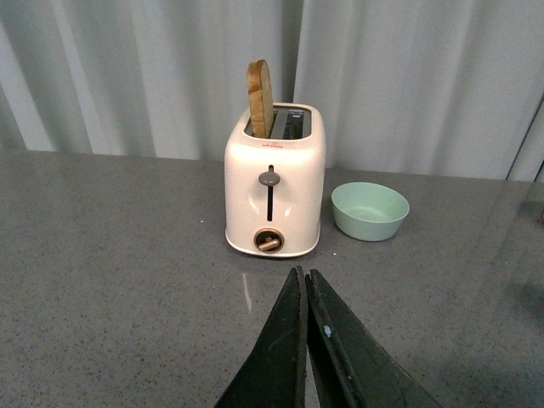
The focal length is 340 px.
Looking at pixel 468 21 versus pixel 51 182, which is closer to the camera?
pixel 468 21

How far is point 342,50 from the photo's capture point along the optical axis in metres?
0.617

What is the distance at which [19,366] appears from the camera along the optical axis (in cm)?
33.1

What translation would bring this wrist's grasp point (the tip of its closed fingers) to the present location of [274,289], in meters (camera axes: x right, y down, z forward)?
(-0.005, 0.080, 0.325)

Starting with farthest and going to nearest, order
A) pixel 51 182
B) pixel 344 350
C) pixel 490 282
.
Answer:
pixel 51 182 → pixel 490 282 → pixel 344 350

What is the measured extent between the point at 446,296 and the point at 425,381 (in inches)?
5.23

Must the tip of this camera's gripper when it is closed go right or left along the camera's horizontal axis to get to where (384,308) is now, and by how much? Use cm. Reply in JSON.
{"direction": "right", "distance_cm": 12.6}

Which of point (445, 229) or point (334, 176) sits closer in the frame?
point (445, 229)

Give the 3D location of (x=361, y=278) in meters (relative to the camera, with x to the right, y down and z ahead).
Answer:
(0.119, 0.092, 0.449)

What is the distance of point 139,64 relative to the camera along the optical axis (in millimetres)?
662

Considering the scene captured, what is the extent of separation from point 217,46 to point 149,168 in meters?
0.289

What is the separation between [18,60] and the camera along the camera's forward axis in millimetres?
666

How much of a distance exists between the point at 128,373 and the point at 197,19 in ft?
1.922

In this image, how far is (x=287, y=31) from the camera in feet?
1.990

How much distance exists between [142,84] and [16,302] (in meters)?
0.464

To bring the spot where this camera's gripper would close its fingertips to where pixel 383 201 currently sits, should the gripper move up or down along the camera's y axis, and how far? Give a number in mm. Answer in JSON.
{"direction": "up", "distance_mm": 33}

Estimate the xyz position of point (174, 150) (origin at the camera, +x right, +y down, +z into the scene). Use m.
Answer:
(-0.216, -0.131, 0.754)

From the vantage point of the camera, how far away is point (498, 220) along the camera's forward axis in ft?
1.896

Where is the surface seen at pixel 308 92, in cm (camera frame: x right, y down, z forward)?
(7.0, -22.3, 64.7)

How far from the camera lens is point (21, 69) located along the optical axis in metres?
0.676

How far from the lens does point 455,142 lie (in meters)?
0.690

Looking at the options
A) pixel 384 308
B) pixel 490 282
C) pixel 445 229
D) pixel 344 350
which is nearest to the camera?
pixel 344 350

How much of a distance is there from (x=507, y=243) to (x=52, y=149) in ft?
3.070

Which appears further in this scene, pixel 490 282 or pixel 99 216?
pixel 99 216

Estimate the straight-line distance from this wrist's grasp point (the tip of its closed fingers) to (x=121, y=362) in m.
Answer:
0.312

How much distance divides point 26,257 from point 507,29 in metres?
0.837

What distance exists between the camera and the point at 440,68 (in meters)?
0.619
